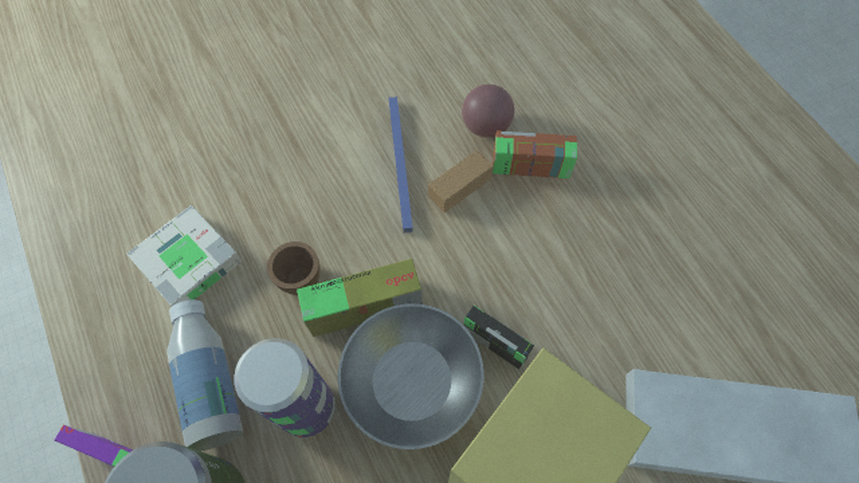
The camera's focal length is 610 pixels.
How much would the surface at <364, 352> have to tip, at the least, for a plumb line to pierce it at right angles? 46°
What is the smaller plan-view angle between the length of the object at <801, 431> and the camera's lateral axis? 7°
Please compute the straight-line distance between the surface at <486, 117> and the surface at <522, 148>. 50 mm
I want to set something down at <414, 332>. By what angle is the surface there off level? 43°
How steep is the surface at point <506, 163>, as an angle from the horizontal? 90°
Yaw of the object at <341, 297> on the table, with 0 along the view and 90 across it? 75°
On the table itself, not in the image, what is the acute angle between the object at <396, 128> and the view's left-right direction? 83°
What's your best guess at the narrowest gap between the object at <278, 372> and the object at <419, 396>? 9 mm
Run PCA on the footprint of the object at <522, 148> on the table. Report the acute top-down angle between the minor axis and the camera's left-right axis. 84°
